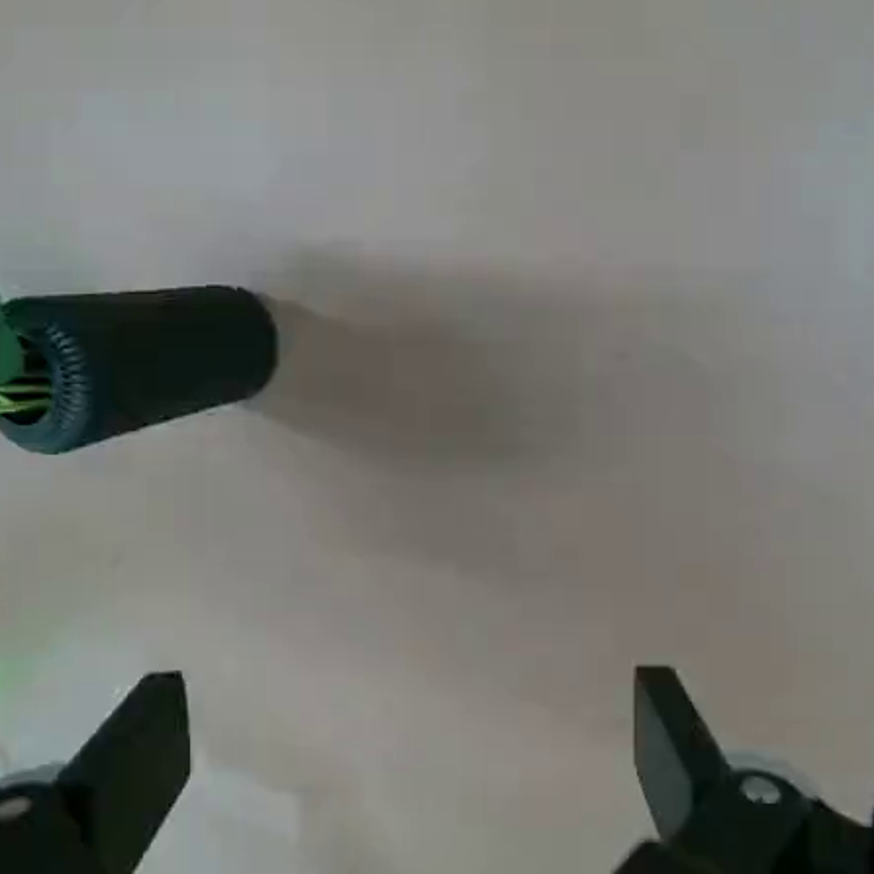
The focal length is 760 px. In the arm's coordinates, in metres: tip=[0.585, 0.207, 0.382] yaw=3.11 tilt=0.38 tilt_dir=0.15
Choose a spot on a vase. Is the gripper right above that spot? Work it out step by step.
Vase: pixel (145, 367)
Spot straight below the gripper: (657, 393)
Error right in the picture ≈ -0.283 m
Error up in the picture ≈ 0.024 m
Picture right, in the arm's axes = (cos(yaw), sin(yaw)) = (cos(3.11), sin(3.11)) = (-1.000, 0.032)
Picture up, in the arm's axes = (-sin(yaw), cos(yaw)) = (-0.032, -1.000)
Move = error right × picture right + error up × picture up = -0.283 × (-1.000, 0.032) + 0.024 × (-0.032, -1.000) = (0.282, -0.033) m
Target = tip + move = (0.585, 0.207) + (0.282, -0.033) = (0.867, 0.174) m
Distance to move = √(0.282² + (-0.033)²) = 0.284 m
Lined up (within 0.02 m)? 0.284 ≥ 0.02, so no
